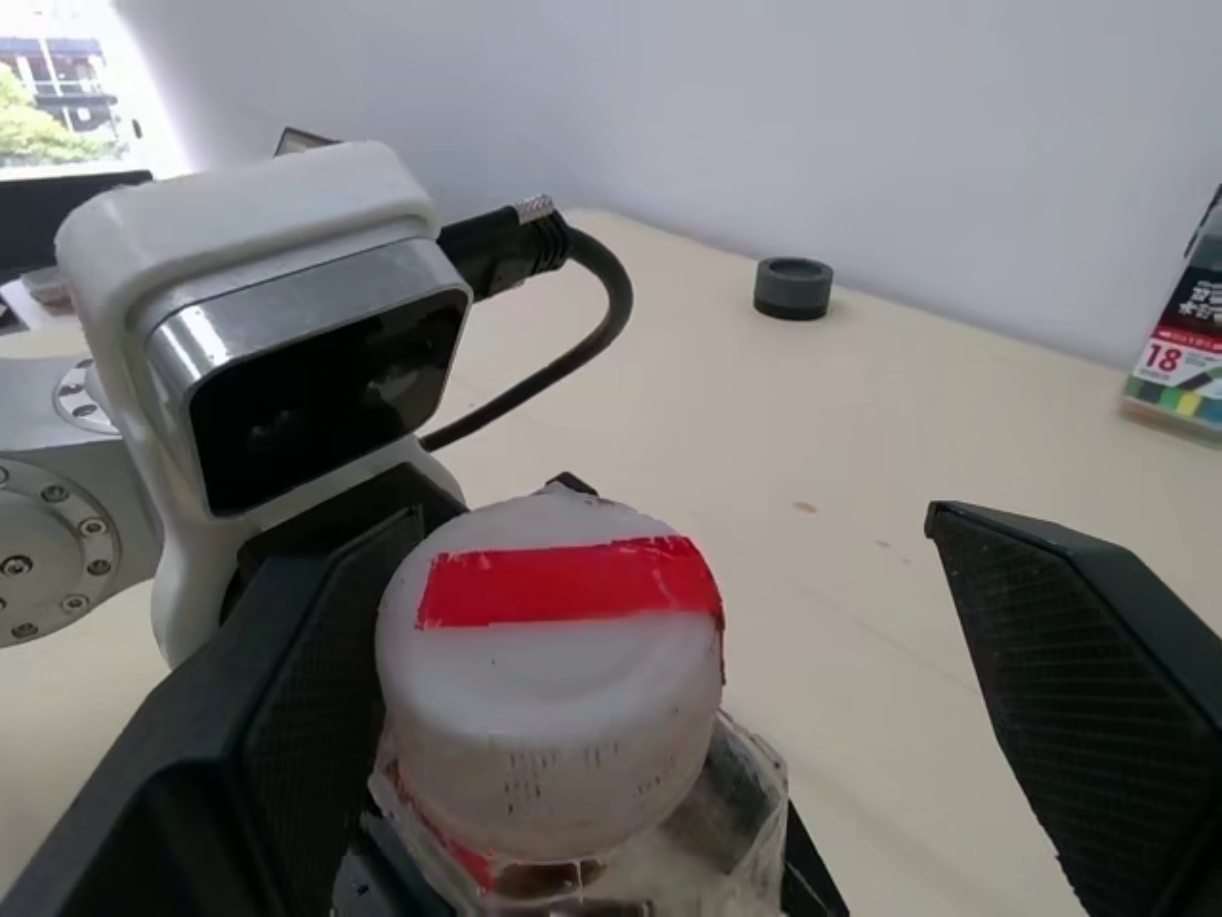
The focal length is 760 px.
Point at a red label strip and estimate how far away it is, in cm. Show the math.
Pixel: (634, 577)
Edges: (428, 581), (715, 583)
Span in the image = √((715 - 428)² + (583 - 581)²) = 287 px
Physical span ≈ 3.3 cm
Distance = focal length × physical span / span in the image = 760 × 3.3 / 287 = 8.7 cm
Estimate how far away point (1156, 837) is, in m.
0.062
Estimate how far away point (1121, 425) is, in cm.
52.2
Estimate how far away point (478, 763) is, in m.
0.076
